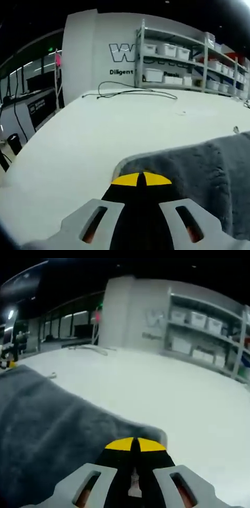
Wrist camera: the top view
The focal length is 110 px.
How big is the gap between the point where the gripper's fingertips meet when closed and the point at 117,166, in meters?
0.038

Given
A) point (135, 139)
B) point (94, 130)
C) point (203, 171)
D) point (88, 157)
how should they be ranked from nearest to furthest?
point (203, 171) → point (88, 157) → point (135, 139) → point (94, 130)

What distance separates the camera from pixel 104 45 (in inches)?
77.90

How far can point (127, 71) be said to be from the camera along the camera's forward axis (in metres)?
2.315

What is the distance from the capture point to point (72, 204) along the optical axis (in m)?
0.096

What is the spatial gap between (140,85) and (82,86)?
122.1 centimetres

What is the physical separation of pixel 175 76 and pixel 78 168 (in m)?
2.931

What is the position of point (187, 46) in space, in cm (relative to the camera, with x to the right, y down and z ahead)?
(151.7, -205.4, 195.4)

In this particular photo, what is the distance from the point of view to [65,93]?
2.151m

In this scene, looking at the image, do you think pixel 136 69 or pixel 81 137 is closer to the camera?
pixel 81 137

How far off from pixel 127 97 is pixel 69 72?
210.9 centimetres

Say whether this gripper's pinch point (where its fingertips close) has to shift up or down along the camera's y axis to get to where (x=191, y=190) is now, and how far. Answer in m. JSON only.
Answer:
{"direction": "down", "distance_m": 0.029}

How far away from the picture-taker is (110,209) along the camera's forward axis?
0.181ft

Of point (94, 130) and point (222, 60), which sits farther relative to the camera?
point (222, 60)

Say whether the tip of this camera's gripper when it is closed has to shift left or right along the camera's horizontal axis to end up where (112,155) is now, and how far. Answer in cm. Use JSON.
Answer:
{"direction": "left", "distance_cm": 3.6}

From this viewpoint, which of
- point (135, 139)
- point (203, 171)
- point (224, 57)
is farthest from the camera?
point (224, 57)

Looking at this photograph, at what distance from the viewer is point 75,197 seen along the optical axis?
106 mm

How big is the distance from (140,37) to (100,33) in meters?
0.909

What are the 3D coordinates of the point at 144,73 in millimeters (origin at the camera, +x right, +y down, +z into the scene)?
(376, -1058, 2082)

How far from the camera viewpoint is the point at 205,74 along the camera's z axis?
1.791 metres

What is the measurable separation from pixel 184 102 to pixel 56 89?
240.4 cm

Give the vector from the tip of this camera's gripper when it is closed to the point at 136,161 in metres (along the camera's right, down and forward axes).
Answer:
(0.000, 0.002, 0.028)

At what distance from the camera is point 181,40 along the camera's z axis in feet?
5.572

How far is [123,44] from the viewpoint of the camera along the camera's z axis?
2021mm

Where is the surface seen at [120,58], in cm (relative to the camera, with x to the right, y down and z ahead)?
(-14.6, -147.9, 216.4)

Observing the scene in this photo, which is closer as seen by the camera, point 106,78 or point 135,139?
point 135,139

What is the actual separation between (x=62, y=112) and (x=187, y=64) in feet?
9.976
